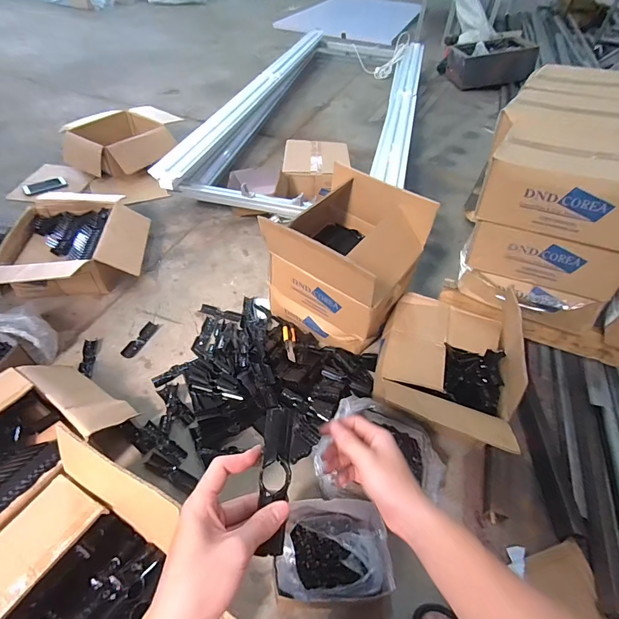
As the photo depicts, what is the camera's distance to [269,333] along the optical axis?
1.073 m

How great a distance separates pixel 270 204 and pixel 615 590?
130.2 centimetres

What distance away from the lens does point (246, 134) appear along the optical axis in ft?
6.175

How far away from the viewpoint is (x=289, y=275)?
96.6 centimetres

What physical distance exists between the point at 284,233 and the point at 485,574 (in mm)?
676

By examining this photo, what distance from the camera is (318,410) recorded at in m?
0.892

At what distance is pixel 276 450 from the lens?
38.0 centimetres

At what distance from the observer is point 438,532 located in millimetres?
380

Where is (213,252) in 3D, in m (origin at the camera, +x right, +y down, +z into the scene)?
(-0.333, -0.199, 1.326)

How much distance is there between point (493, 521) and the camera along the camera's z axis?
0.788 metres

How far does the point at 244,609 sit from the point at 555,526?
2.102ft

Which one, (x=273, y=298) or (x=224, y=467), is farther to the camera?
(x=273, y=298)

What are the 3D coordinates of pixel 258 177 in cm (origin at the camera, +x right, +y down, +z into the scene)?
(-19.0, -49.3, 141.5)

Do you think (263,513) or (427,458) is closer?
(263,513)

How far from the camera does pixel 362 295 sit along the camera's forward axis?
32.33 inches

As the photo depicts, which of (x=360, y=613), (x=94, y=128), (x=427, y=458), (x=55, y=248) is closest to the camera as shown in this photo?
(x=360, y=613)

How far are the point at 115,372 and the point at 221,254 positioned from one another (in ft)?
1.730

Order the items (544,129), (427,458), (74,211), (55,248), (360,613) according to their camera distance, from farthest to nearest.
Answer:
(74,211) > (55,248) > (544,129) > (427,458) > (360,613)

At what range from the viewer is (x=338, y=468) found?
464 millimetres

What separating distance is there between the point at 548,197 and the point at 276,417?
687 millimetres

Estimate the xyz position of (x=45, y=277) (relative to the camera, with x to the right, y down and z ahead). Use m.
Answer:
(-0.722, -0.087, 1.038)

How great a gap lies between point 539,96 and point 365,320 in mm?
892

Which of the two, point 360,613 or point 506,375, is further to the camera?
point 506,375
